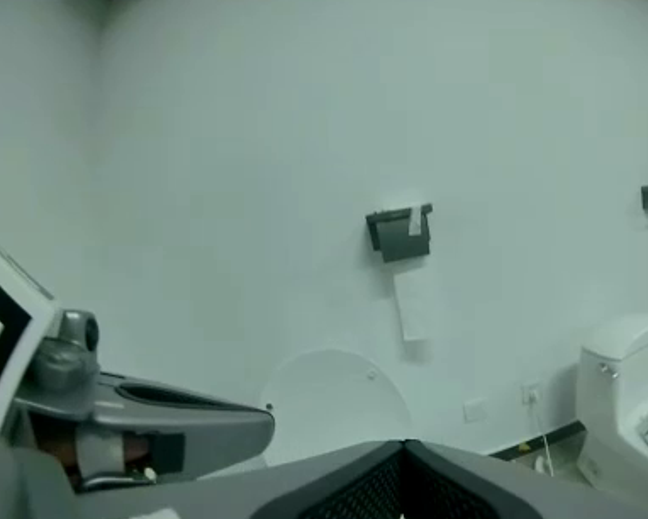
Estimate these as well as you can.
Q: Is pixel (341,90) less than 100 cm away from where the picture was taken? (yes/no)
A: yes
